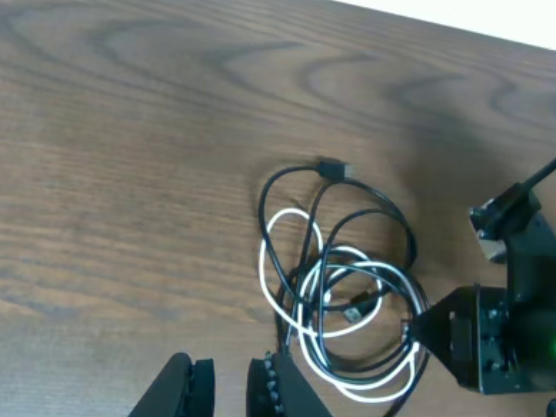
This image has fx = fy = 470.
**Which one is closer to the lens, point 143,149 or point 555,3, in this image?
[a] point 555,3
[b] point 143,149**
b

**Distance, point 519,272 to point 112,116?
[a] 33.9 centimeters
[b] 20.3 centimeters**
a

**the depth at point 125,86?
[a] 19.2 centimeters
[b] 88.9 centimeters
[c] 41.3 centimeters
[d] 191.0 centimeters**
c

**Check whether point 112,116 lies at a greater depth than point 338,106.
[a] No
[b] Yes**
a

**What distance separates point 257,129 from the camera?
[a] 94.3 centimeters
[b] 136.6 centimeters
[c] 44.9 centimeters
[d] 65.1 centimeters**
c

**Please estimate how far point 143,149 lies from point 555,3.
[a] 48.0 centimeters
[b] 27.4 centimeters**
a

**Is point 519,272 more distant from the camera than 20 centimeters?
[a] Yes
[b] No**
a

